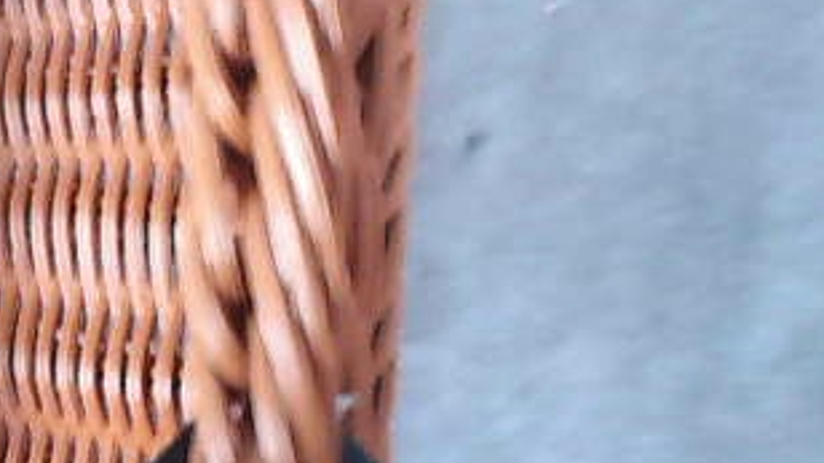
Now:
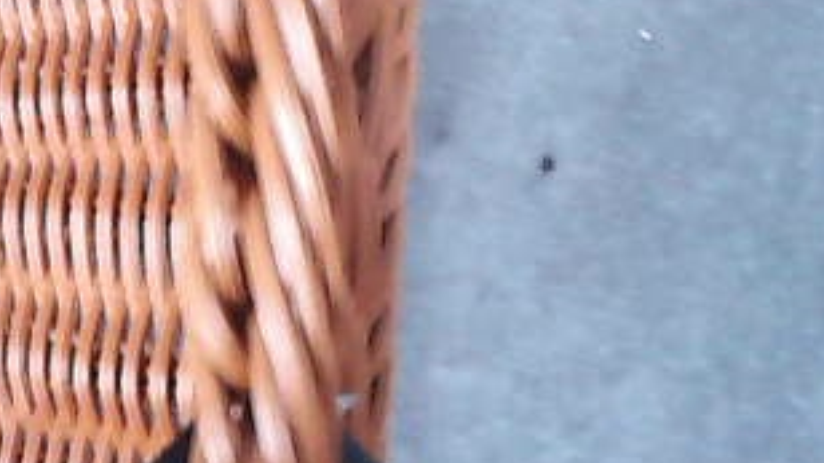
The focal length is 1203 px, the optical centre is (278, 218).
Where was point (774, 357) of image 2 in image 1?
[708, 312]
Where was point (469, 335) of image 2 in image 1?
[423, 314]
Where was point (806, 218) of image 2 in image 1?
[731, 174]
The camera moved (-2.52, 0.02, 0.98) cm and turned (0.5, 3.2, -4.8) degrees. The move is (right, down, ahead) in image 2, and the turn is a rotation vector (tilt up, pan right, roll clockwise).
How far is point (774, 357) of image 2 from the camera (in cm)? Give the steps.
Same point in image 1: (708, 312)
Lens distortion: small
Corrected for the turn = (708, 312) rotated by (-0.5, -3.2, 4.8) degrees = (624, 353)
Parallax in x = 624 - 774 = -150 px
Pixels from centre = 624 - 278 = 346 px
Depth = (focal length * move right - pixels from centre * move ahead) / parallax = (1203 * (-2.52) - 346 * 0.98) / (-150) = (-3031.56 - 339.08) / (-150) = -3370.64 / (-150) = 22.5 cm
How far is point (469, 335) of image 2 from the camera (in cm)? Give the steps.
Same point in image 1: (423, 314)
Lens distortion: small
Corrected for the turn = (423, 314) rotated by (-0.5, -3.2, 4.8) degrees = (346, 333)
Parallax in x = 346 - 469 = -123 px
Pixels from centre = 346 - 278 = 68 px
Depth = (focal length * move right - pixels from centre * move ahead) / parallax = (1203 * (-2.52) - 68 * 0.98) / (-123) = (-3031.56 - 66.64) / (-123) = -3098.2 / (-123) = 25.2 cm
